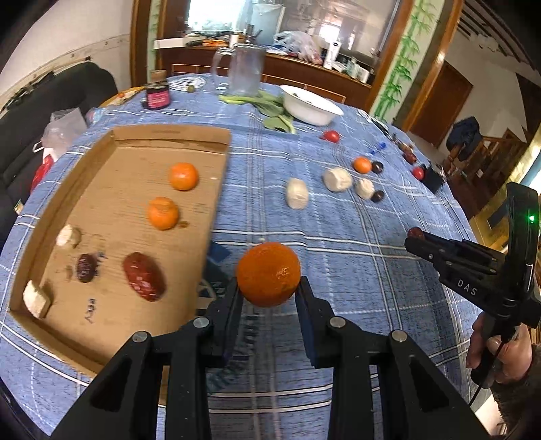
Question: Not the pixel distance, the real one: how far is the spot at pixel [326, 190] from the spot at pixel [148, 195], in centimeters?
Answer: They're about 23.4cm apart.

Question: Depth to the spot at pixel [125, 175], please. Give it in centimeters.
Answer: Roughly 22.4cm.

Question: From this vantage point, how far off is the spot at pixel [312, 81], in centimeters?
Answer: I'd say 79.7cm.

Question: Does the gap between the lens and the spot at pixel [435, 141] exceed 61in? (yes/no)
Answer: yes

